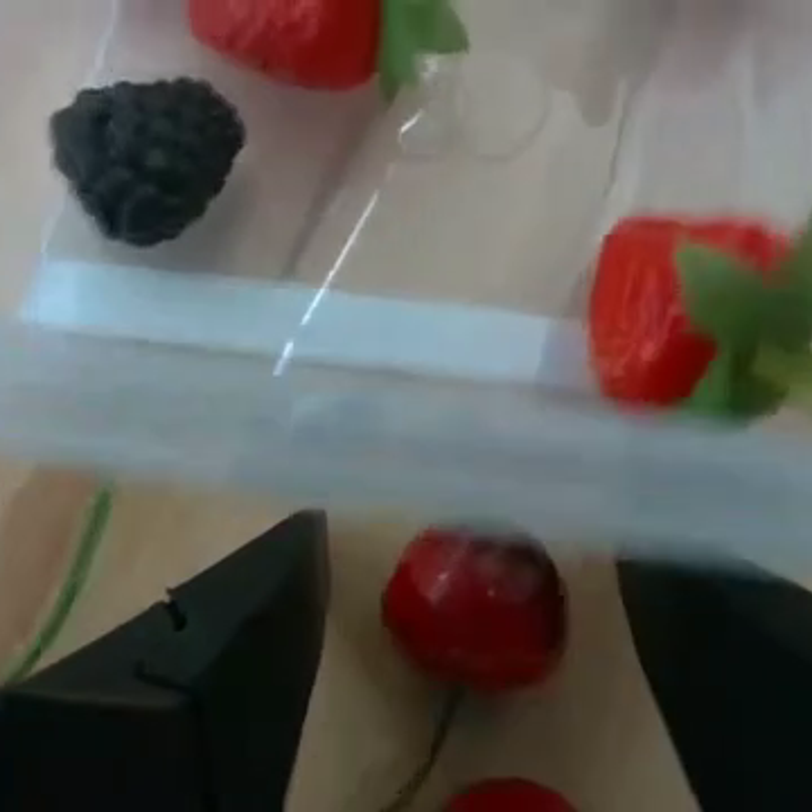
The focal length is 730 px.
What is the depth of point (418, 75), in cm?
14.1
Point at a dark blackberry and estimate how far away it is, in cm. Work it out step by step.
Location: (147, 138)
Endpoints: (82, 202), (216, 92)
Size in the image = √((216 - 82)² + (202 - 92)²) = 173 px
Physical size ≈ 2.9 cm
Depth = focal length · physical size / size in the image = 730 · 2.9 / 173 = 12.2 cm
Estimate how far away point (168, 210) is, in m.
0.119
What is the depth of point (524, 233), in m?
0.133
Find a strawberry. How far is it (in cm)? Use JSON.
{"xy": [319, 43], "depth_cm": 12.5}
